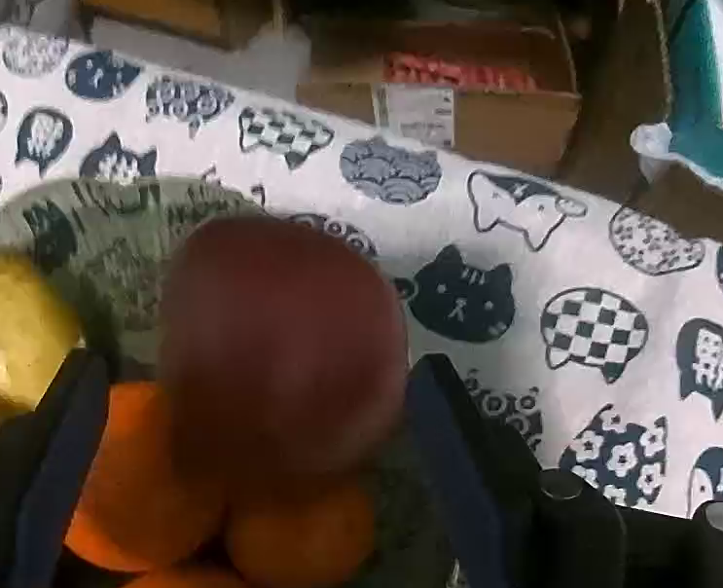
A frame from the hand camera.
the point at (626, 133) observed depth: 39.2 cm
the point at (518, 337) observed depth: 21.5 cm
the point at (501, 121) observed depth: 52.8 cm
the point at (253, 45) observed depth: 71.8 cm
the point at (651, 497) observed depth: 18.2 cm
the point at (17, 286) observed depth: 17.8 cm
